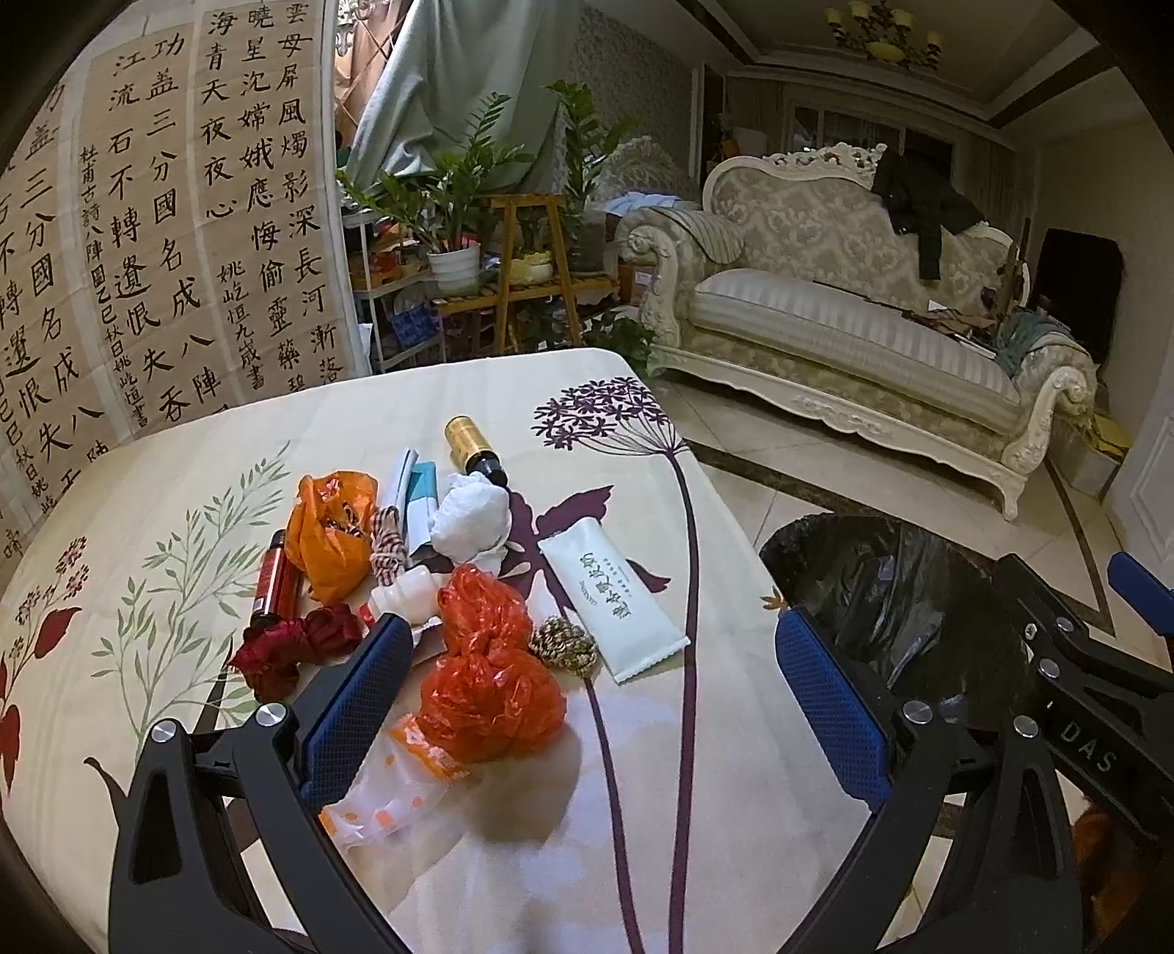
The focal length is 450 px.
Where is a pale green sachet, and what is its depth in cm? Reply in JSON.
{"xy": [613, 610], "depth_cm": 20.0}
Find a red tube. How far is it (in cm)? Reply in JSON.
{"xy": [274, 579], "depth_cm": 19.1}
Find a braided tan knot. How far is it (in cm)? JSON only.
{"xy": [564, 646], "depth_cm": 17.9}
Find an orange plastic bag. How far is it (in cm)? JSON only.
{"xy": [331, 536], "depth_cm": 20.1}
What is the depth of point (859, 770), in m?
0.061
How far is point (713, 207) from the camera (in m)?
1.824
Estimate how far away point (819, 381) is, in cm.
136.6
